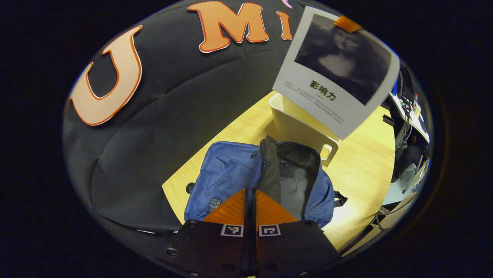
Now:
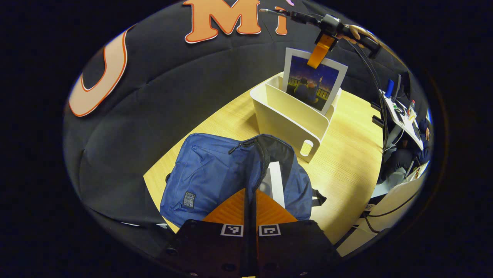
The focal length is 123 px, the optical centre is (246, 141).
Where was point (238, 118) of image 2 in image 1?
[256, 127]
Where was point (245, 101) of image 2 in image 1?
[261, 110]
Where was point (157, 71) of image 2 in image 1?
[174, 81]
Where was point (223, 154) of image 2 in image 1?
[246, 159]
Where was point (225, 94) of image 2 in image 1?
[241, 104]
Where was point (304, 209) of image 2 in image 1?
[326, 210]
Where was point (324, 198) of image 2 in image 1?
[345, 199]
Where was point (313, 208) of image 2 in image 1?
[335, 209]
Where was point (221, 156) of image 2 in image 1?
[245, 161]
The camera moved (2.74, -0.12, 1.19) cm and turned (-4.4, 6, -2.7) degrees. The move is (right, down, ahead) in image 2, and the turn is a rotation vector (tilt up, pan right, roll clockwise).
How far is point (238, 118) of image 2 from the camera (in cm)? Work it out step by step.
Same point in image 1: (256, 127)
Lens distortion: small
Without the rotation = (256, 127) rotated by (4.4, -6, 2.7) degrees = (244, 118)
Parallax in x = 244 − 238 = 6 px, too small to triangulate
Depth ≈ 54.0 cm
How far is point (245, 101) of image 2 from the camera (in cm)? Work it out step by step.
Same point in image 1: (261, 110)
Lens distortion: too large to triangulate
Depth ≈ 60.3 cm
